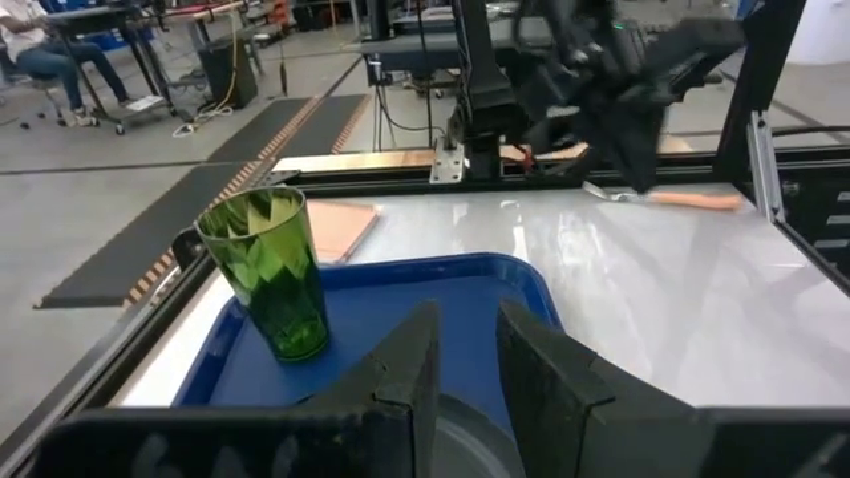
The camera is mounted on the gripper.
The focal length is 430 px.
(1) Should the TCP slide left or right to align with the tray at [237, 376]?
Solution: left
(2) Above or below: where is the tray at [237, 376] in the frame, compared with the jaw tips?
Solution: below
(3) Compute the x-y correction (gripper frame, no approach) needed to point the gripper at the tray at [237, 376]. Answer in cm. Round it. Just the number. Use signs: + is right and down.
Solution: [-20, 21]
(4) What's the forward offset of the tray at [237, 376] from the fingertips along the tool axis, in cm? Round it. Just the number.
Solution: 25
